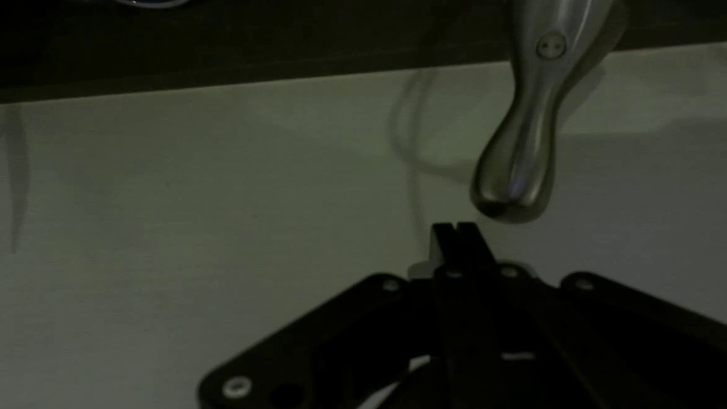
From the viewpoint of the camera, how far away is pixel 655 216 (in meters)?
0.25

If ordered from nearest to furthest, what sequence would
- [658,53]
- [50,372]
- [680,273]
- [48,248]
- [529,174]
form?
[529,174] → [680,273] → [658,53] → [50,372] → [48,248]

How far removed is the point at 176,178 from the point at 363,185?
0.15 meters

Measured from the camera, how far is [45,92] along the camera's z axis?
16.00 inches

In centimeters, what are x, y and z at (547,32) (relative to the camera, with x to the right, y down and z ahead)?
(7.1, -6.7, 17.6)

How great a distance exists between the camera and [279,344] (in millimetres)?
98

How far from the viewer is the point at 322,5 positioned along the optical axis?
0.34m

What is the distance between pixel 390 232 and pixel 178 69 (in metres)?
0.22

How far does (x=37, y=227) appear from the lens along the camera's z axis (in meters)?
0.37

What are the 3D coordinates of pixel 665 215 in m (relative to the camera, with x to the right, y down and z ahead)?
(0.170, 0.007, 0.253)

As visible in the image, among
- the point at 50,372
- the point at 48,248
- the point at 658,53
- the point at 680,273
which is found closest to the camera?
the point at 680,273

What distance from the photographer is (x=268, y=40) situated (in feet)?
1.14

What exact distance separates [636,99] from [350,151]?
18.4 centimetres

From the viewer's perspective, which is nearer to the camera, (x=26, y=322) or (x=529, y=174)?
(x=529, y=174)

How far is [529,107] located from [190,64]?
290 millimetres

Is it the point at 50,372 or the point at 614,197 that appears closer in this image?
the point at 614,197

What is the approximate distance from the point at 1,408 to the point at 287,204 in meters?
0.25

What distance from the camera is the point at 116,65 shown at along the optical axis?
38.3cm

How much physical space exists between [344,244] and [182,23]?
22.7 cm

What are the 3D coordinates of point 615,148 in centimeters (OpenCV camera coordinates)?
(15.1, -3.3, 27.1)

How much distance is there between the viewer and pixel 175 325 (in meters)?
0.31

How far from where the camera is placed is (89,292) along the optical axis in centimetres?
34.0

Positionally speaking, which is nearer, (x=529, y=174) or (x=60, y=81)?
(x=529, y=174)
